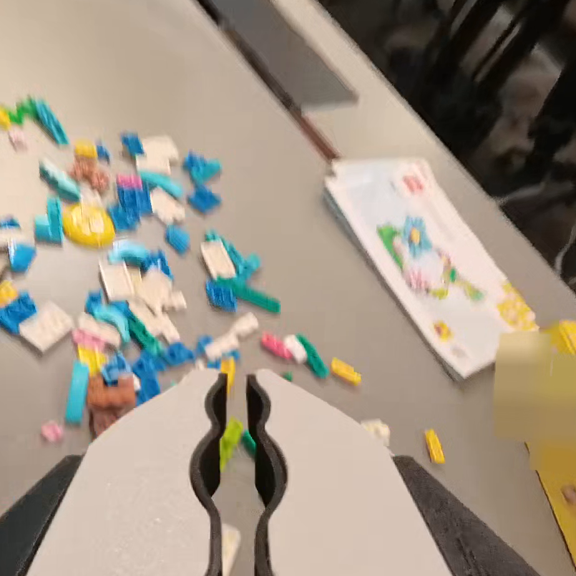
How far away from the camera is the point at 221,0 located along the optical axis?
58.2 cm

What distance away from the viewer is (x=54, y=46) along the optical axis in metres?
0.419

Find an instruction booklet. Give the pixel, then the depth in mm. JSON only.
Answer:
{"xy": [420, 261], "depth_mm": 452}

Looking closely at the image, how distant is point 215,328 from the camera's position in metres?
0.319

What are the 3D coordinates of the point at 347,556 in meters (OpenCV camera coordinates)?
(0.009, 0.040, 0.069)

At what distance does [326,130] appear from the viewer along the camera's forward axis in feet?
1.712

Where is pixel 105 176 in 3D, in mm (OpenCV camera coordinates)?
(-125, -69, 353)

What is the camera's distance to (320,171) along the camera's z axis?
1.565 ft

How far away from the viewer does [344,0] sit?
278.3cm

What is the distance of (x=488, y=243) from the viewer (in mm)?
529

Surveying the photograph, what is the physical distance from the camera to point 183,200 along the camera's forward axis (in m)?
0.378
